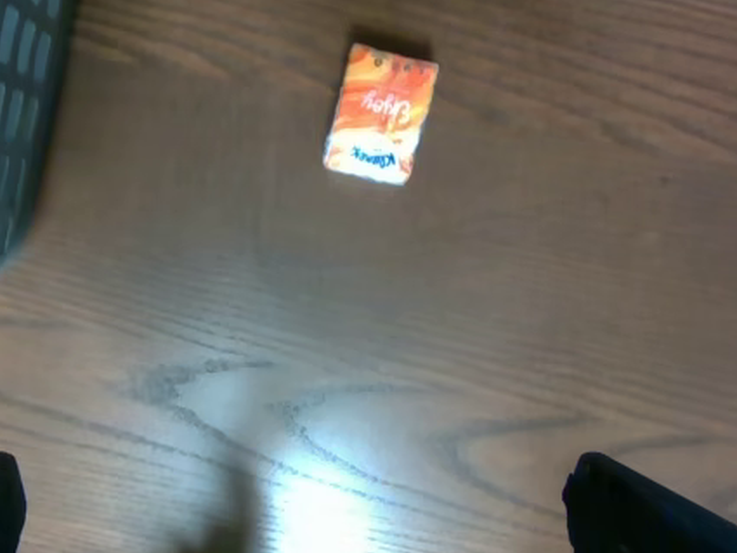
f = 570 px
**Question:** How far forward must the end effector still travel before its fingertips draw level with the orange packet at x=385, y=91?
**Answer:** ~281 mm

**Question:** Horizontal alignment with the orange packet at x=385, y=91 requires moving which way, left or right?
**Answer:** Right

